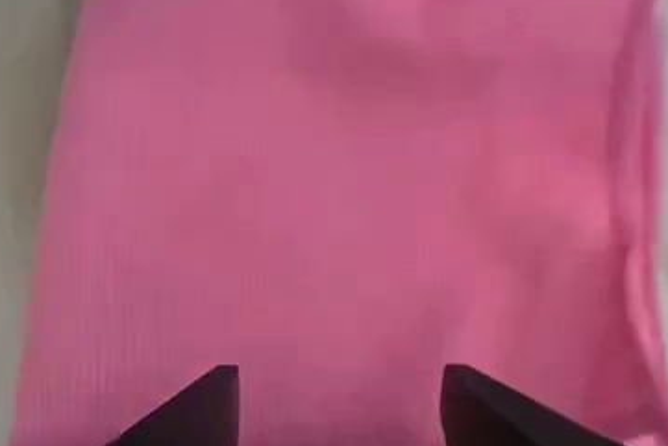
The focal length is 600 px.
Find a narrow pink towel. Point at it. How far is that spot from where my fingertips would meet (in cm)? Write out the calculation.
Where the fingertips would meet: pixel (353, 388), depth ≈ 10.9 cm
Narrow pink towel: pixel (354, 182), depth ≈ 15.4 cm
Ahead = object depth - fingertip depth = 15.4 - 10.9 = 4.5 cm
Right of the fingertips ≈ 0.5 cm
Down from the fingertips ≈ -4.5 cm
Distance = √(ahead² + right² + down²) = √(4.5² + 0.5² + (-4.5)²) = 6.4 cm
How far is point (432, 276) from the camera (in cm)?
15.1
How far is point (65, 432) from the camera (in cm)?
12.5
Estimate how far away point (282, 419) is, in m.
0.136
